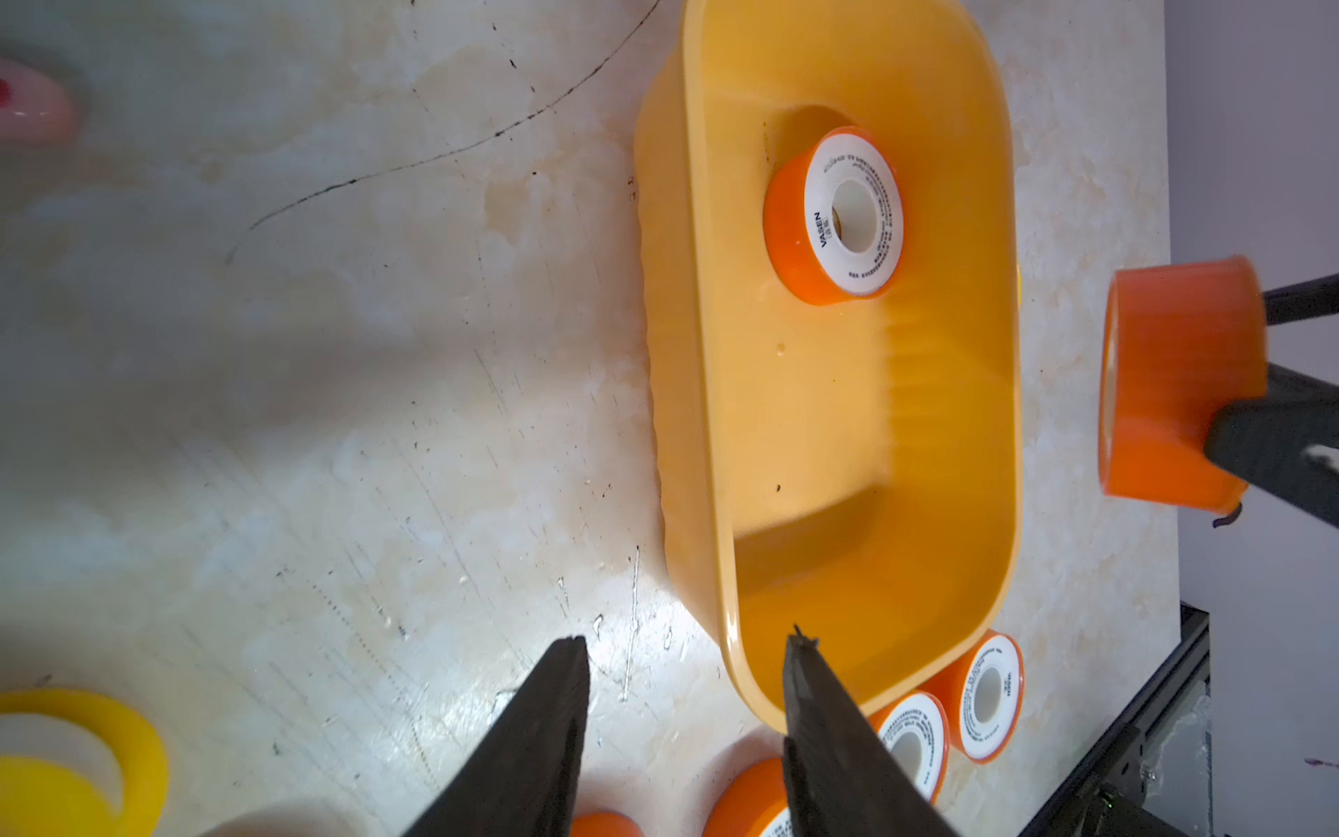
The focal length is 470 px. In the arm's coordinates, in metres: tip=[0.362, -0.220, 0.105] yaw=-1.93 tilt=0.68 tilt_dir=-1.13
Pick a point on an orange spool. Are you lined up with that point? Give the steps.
Orange spool: at (1183, 356)
Going straight down, the gripper lands at: (555, 551)
Offset right in the picture: about 0.130 m
Offset up in the picture: about 0.062 m
Picture right, in the arm's axes = (cos(yaw), sin(yaw)) = (cos(-1.93), sin(-1.93)) = (-0.352, -0.936)
Picture up, in the arm's axes = (-sin(yaw), cos(yaw)) = (0.936, -0.352)
Move = offset right * picture right + offset up * picture up = 0.130 * (-0.352, -0.936) + 0.062 * (0.936, -0.352) = (0.012, -0.144) m
Target = tip + move = (0.362, -0.220) + (0.012, -0.144) = (0.374, -0.364) m
Distance to move = sqrt(0.012^2 + (-0.144)^2) = 0.144 m
Lined up (within 0.02 m)? 0.144 >= 0.02, so no
